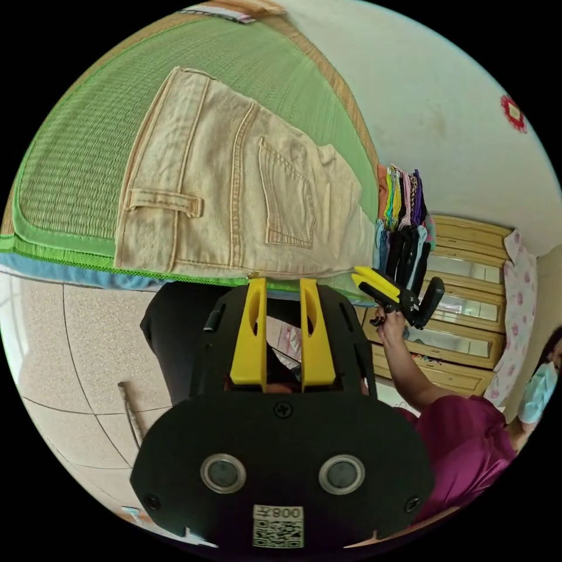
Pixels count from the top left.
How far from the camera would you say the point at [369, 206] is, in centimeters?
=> approximately 104.8 centimeters
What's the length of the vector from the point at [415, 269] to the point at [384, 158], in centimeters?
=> approximately 117.9 centimeters
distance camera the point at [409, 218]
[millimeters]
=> approximately 1135 millimeters
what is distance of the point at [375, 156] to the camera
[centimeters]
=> approximately 110.5 centimeters
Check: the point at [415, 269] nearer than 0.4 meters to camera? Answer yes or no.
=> no
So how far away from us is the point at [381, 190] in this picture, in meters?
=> approximately 1.257 meters
